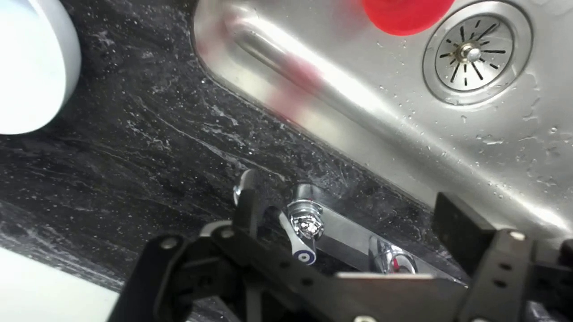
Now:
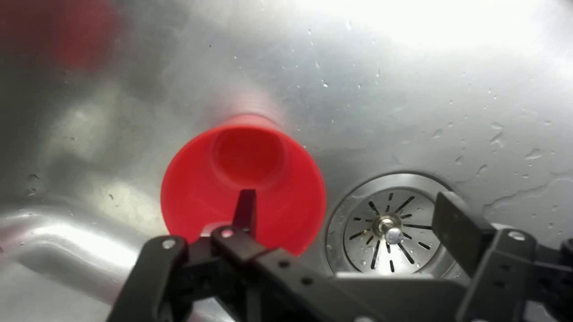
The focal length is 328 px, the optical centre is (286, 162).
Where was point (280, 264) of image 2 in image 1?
on the gripper
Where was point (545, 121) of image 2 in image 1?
out of view
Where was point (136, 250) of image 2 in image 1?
[297, 47]
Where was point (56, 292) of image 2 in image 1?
[257, 61]
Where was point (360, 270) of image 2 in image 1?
[441, 82]
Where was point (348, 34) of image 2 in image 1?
out of view
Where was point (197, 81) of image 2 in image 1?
out of view
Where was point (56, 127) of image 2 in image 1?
out of view
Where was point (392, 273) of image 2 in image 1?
[463, 87]
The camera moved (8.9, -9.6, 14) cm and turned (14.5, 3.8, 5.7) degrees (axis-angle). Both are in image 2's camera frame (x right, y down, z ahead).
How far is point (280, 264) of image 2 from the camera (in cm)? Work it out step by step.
In image 1: it moves with the camera, so can't triangulate
Depth by eye ≈ 9.2 cm
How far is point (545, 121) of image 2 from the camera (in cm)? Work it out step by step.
In image 1: out of view, so can't triangulate
Depth by eye ≈ 22.8 cm
